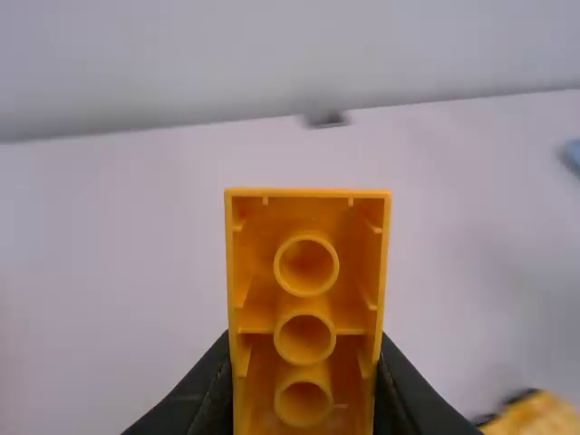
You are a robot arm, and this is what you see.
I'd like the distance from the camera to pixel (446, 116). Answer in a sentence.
It's 21.2 in away.
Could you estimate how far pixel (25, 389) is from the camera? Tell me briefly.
Estimated at 8.8 in.
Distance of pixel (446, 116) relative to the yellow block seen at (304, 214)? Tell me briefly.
About 21.2 in apart.
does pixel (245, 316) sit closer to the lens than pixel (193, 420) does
no
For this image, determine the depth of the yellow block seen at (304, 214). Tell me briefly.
3.0 in.
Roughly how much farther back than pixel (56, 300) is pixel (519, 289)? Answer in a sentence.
The gap is 4.2 in.
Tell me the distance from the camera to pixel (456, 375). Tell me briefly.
About 11.6 in.
